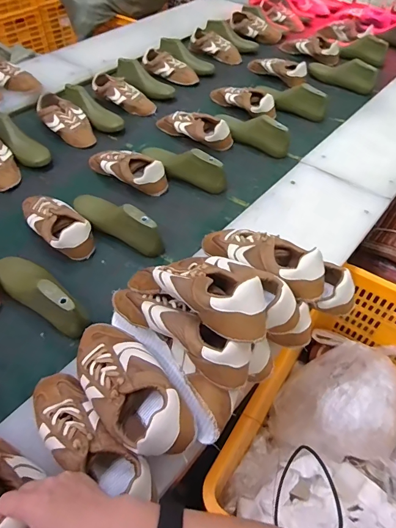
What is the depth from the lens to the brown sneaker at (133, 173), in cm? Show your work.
Edge pixels: (90, 157), (167, 190)
Physical span across the view ≈ 21.8 cm
Span in the image = sqrt((167 - 90)^2 + (190 - 157)^2) = 84 px
Focal length ≈ 380 px
Depth = focal length * physical span / span in the image = 380 * 21.8 / 84 = 98.6 cm
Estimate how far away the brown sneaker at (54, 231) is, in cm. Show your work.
Edge pixels: (26, 198), (93, 253)
Physical span across the view ≈ 19.5 cm
Span in the image = sqrt((93 - 26)^2 + (253 - 198)^2) = 87 px
Depth = focal length * physical span / span in the image = 380 * 19.5 / 87 = 85.2 cm
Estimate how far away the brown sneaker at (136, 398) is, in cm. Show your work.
Edge pixels: (91, 325), (177, 453)
Physical span across the view ≈ 21.6 cm
Span in the image = sqrt((177 - 91)^2 + (453 - 325)^2) = 154 px
Depth = focal length * physical span / span in the image = 380 * 21.6 / 154 = 53.3 cm
